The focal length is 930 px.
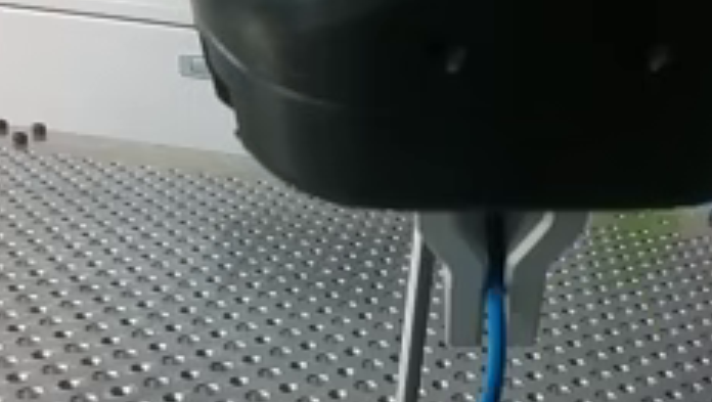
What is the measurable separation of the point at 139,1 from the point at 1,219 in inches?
27.93

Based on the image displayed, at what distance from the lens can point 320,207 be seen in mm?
604

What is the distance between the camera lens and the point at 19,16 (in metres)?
1.189

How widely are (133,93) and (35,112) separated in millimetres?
132

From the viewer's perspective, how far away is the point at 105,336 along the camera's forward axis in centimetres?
40.2

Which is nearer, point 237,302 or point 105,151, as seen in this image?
point 237,302

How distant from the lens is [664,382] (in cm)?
40.0

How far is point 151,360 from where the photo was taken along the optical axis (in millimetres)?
384

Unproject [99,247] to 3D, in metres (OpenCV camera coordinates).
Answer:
(-0.135, 0.025, 0.504)

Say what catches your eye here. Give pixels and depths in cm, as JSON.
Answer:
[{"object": "thin post", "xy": [409, 357], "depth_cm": 29.8}]

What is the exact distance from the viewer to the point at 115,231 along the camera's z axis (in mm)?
531

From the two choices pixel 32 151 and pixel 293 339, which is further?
pixel 32 151

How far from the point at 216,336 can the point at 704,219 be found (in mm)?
397

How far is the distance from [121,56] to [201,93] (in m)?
0.104

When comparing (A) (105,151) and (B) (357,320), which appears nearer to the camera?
(B) (357,320)

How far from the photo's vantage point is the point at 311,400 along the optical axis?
36.3 cm

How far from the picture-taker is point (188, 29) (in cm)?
116.3

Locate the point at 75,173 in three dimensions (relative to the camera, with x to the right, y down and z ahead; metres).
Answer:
(-0.182, -0.017, 0.629)
